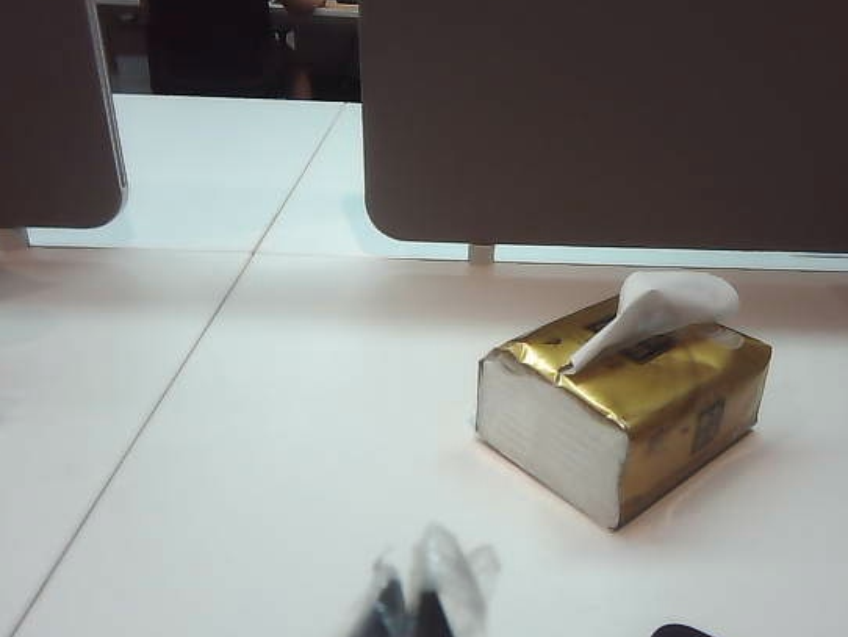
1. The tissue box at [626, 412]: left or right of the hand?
right
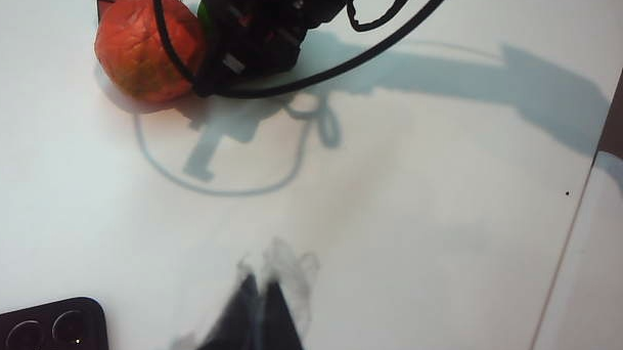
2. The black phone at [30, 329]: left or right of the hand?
left
